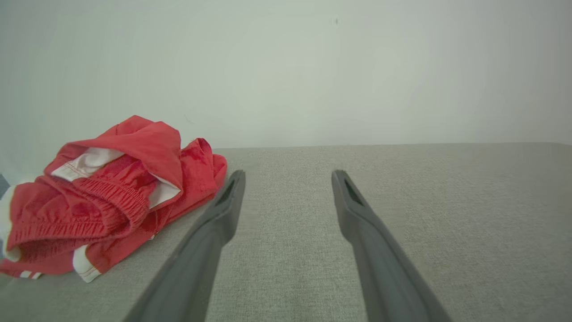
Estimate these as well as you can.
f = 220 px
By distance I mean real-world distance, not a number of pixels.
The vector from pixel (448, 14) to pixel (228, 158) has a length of 23.0 inches.
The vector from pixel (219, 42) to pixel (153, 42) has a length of 6.2 inches.
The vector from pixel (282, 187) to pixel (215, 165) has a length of 4.2 inches.
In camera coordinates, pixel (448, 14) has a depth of 18.7 inches.
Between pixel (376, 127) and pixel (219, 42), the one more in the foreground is pixel (219, 42).
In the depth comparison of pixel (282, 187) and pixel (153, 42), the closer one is pixel (282, 187).
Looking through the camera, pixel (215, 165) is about 12.8 inches away.
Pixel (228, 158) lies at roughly 16.2 inches from the camera.
